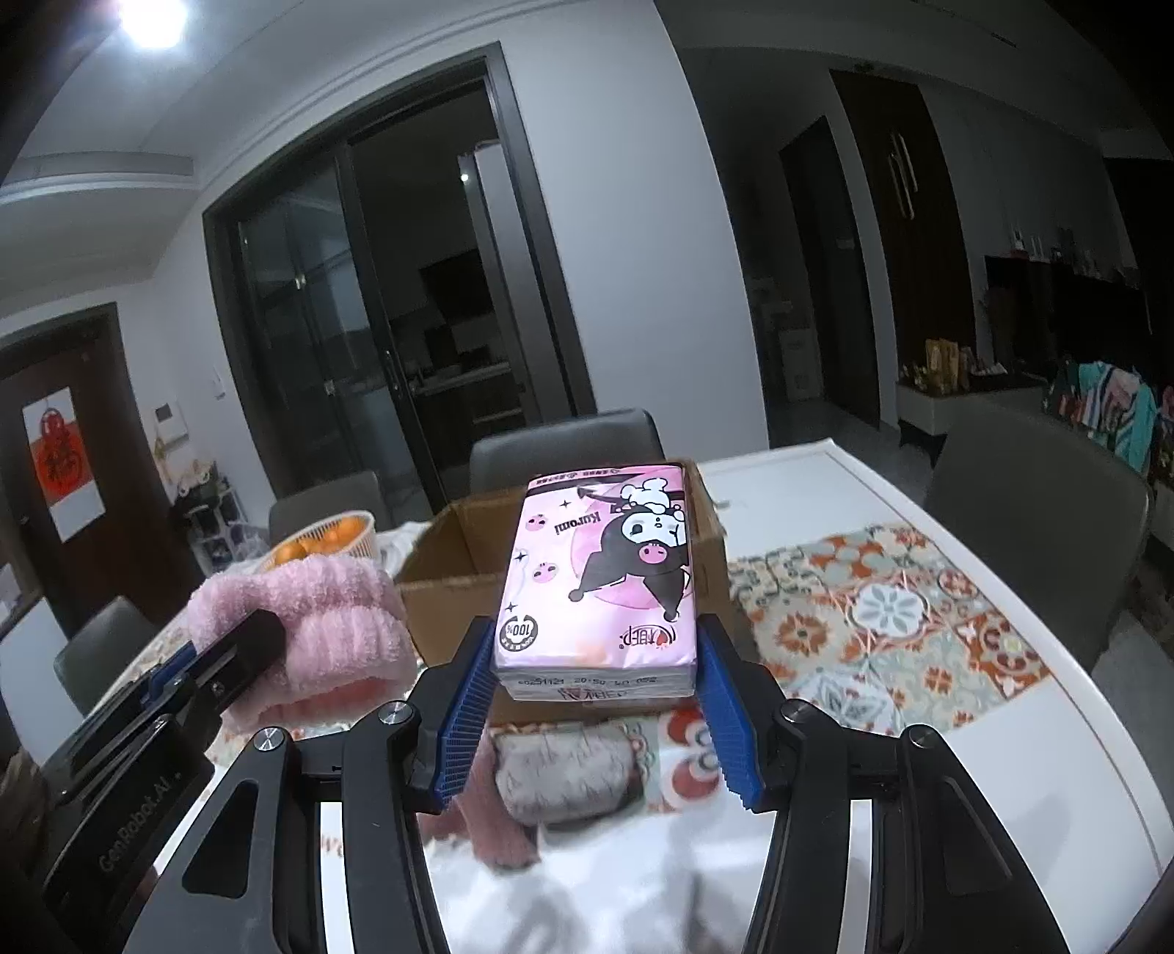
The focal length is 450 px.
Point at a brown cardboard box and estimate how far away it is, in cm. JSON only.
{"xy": [454, 558], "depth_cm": 40.8}
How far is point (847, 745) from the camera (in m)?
0.060
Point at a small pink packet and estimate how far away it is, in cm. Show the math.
Pixel: (596, 617)
Opposite edges: (505, 585), (692, 580)
Apparent span = √((692 - 505)² + (585 - 580)²) = 187 px
Real span ≈ 4.8 cm
Depth = focal length · real span / apparent span = 450 · 4.8 / 187 = 11.6 cm
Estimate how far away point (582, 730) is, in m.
0.309
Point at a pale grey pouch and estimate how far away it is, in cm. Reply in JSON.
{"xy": [552, 776], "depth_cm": 25.4}
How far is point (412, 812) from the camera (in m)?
0.056
